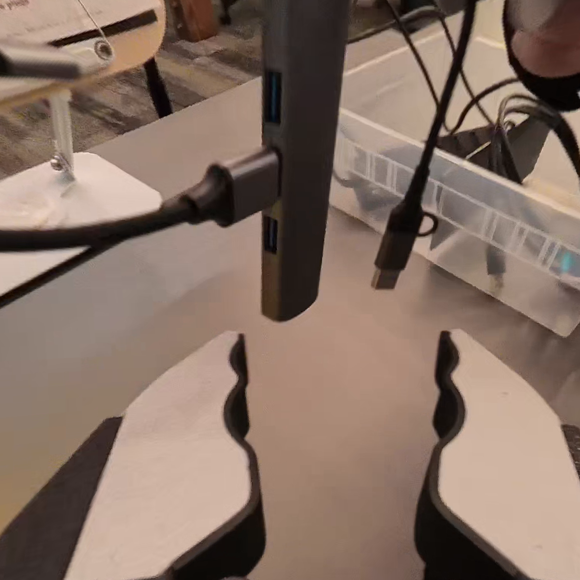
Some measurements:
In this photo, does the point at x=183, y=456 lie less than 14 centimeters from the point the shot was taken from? yes
